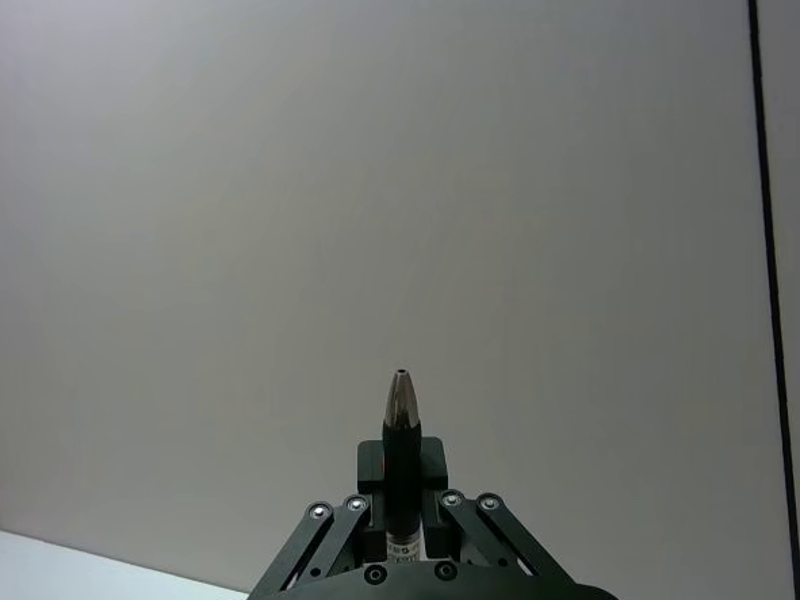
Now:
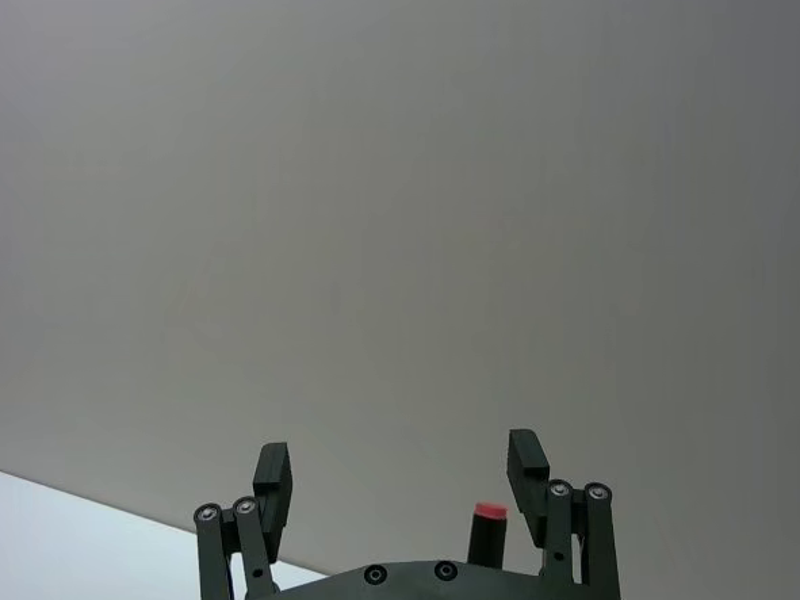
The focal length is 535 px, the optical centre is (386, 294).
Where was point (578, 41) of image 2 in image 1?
[510, 188]
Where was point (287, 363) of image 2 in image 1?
[315, 442]
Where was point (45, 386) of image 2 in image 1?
[113, 471]
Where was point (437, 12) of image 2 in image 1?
[406, 169]
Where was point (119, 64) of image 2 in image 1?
[166, 209]
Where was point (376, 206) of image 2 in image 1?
[374, 314]
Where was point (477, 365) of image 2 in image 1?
[466, 436]
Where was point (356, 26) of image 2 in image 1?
[346, 179]
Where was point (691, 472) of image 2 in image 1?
[643, 516]
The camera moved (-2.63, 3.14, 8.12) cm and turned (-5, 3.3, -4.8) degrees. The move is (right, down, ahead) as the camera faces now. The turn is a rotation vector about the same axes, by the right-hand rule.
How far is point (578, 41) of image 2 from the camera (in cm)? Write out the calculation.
Same point in image 1: (510, 188)
Lens distortion: small
Without the rotation = (510, 188) rotated by (5, -3.3, 4.8) degrees = (491, 150)
Shift in y = 150 - 41 = 109 px
Pixels from centre = 150 - 294 = -144 px
Depth = (focal length · move down - pixels from centre · move ahead) / shift = (535 · 3.14 - (-144) · 8.12) / 109 = (1679.9 - (-1169.28)) / 109 = 2849.18 / 109 = 26.1 cm
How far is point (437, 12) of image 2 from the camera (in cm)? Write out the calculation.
Same point in image 1: (406, 169)
Lens distortion: small
Without the rotation = (406, 169) rotated by (5, -3.3, 4.8) degrees = (388, 120)
Shift in y = 120 - 12 = 108 px
Pixels from centre = 120 - 294 = -174 px
Depth = (focal length · move down - pixels from centre · move ahead) / shift = (535 · 3.14 - (-174) · 8.12) / 108 = (1679.9 - (-1412.88)) / 108 = 3092.78 / 108 = 28.6 cm
